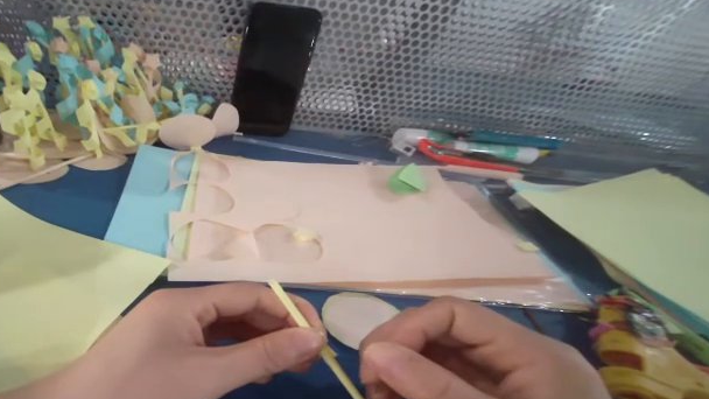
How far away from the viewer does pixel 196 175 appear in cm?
33.6

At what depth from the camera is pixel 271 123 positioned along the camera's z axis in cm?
46.9

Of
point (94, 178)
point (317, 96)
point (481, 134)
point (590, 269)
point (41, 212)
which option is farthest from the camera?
point (481, 134)

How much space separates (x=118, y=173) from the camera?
1.018 ft

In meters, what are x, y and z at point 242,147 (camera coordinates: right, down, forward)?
(-0.127, -0.083, 0.429)

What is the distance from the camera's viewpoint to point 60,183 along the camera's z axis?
267mm

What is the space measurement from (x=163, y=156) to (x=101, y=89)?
0.327 ft

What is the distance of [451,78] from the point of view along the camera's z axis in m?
0.54

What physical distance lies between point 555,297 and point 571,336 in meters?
0.04

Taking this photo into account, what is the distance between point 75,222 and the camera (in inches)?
9.04

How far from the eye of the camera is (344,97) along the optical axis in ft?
1.66

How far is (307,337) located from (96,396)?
0.288ft

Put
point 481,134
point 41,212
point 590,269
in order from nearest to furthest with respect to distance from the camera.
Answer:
point 41,212 < point 590,269 < point 481,134

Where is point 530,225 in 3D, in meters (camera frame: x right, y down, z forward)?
(0.160, 0.038, 0.446)

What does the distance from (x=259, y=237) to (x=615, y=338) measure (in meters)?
0.24

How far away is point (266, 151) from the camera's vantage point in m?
0.44

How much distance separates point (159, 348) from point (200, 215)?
186mm

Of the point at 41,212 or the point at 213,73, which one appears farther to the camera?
the point at 213,73

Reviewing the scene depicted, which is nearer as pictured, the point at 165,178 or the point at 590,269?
the point at 165,178

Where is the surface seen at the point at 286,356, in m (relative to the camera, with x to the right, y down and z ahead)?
(-0.025, 0.083, 0.139)

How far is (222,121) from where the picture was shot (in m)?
0.40

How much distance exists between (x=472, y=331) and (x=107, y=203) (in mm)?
273
